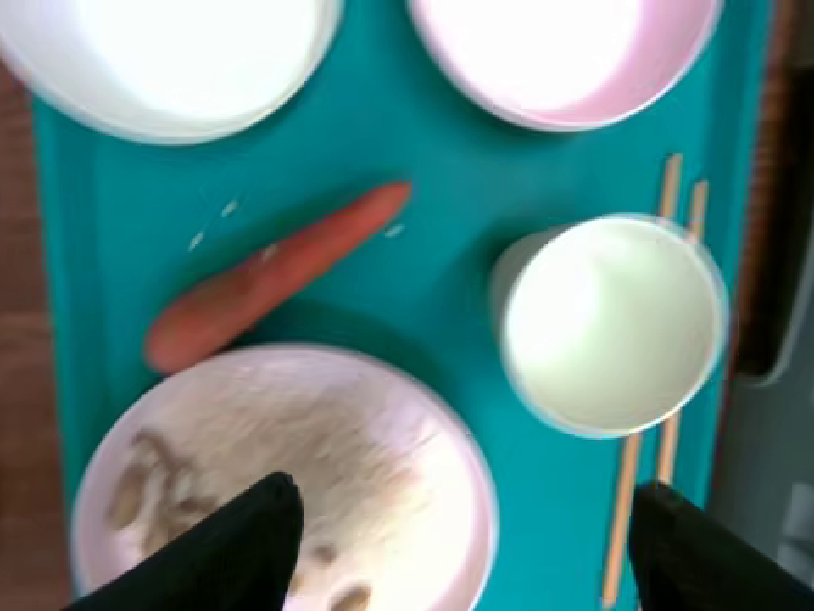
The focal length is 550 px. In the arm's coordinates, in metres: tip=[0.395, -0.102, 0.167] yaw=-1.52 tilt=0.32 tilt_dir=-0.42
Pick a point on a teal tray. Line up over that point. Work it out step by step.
Teal tray: at (77, 221)
Spot straight below the gripper: (414, 316)
Offset right in the picture ≈ -0.142 m
Offset up in the picture ≈ 0.044 m
Picture right, in the arm's axes = (cos(yaw), sin(yaw)) = (cos(-1.52), sin(-1.52)) = (0.051, -0.999)
Picture up, in the arm's axes = (-sin(yaw), cos(yaw)) = (0.999, 0.051)
Move = offset right × picture right + offset up × picture up = -0.142 × (0.051, -0.999) + 0.044 × (0.999, 0.051) = (0.037, 0.144) m
Target = tip + move = (0.395, -0.102) + (0.037, 0.144) = (0.432, 0.042) m
Length of the move = √(0.037² + 0.144²) = 0.149 m
Lined up to begin with (within 0.02 m)? 0.149 ≥ 0.02, so no
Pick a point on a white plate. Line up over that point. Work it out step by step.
White plate: at (382, 476)
Spot straight below the gripper: (414, 316)
Offset right in the picture ≈ -0.017 m
Offset up in the picture ≈ -0.074 m
Picture right, in the arm's axes = (cos(yaw), sin(yaw)) = (cos(-1.52), sin(-1.52)) = (0.051, -0.999)
Picture up, in the arm's axes = (-sin(yaw), cos(yaw)) = (0.999, 0.051)
Move = offset right × picture right + offset up × picture up = -0.017 × (0.051, -0.999) + (-0.074) × (0.999, 0.051) = (-0.075, 0.013) m
Target = tip + move = (0.395, -0.102) + (-0.075, 0.013) = (0.320, -0.089) m
Length of the move = √((-0.075)² + 0.013²) = 0.076 m
Lined up to begin with (within 0.02 m)? 0.076 ≥ 0.02, so no
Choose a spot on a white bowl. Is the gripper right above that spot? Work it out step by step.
White bowl: at (161, 61)
Spot straight below the gripper: (414, 316)
Offset right in the picture ≈ -0.102 m
Offset up in the picture ≈ 0.108 m
Picture right, in the arm's axes = (cos(yaw), sin(yaw)) = (cos(-1.52), sin(-1.52)) = (0.051, -0.999)
Picture up, in the arm's axes = (-sin(yaw), cos(yaw)) = (0.999, 0.051)
Move = offset right × picture right + offset up × picture up = -0.102 × (0.051, -0.999) + 0.108 × (0.999, 0.051) = (0.103, 0.107) m
Target = tip + move = (0.395, -0.102) + (0.103, 0.107) = (0.498, 0.005) m
Length of the move = √(0.103² + 0.107²) = 0.149 m
Lined up (within 0.02 m)? 0.149 ≥ 0.02, so no
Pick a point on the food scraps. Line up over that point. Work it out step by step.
Food scraps: at (146, 493)
Spot straight below the gripper: (414, 316)
Offset right in the picture ≈ -0.123 m
Offset up in the picture ≈ -0.078 m
Picture right, in the arm's axes = (cos(yaw), sin(yaw)) = (cos(-1.52), sin(-1.52)) = (0.051, -0.999)
Picture up, in the arm's axes = (-sin(yaw), cos(yaw)) = (0.999, 0.051)
Move = offset right × picture right + offset up × picture up = -0.123 × (0.051, -0.999) + (-0.078) × (0.999, 0.051) = (-0.084, 0.119) m
Target = tip + move = (0.395, -0.102) + (-0.084, 0.119) = (0.311, 0.017) m
Length of the move = √((-0.084)² + 0.119²) = 0.146 m
Lined up to begin with (within 0.02 m)? 0.146 ≥ 0.02, so no
